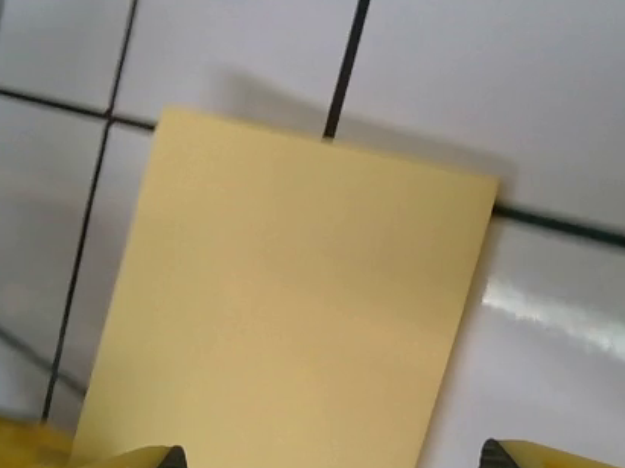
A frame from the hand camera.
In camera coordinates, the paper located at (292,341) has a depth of 0.157 m.
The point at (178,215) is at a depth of 0.174 m.
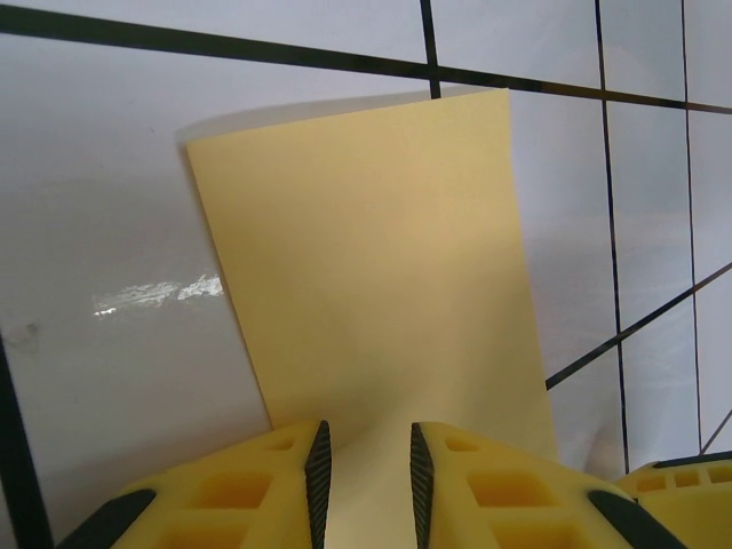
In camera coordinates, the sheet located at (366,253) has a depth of 0.104 m.
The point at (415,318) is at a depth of 0.115 m.
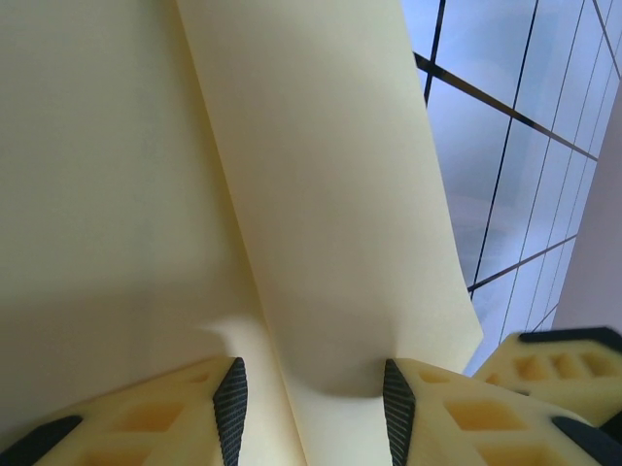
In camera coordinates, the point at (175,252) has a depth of 0.077 m.
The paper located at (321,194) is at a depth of 0.090 m.
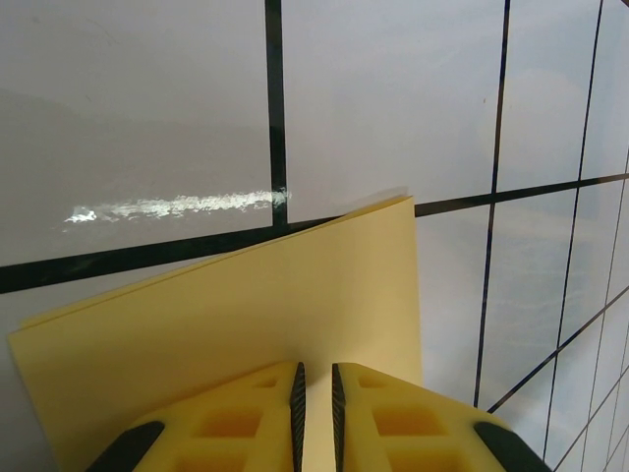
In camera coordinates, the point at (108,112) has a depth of 0.061 m.
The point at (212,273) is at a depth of 0.076 m.
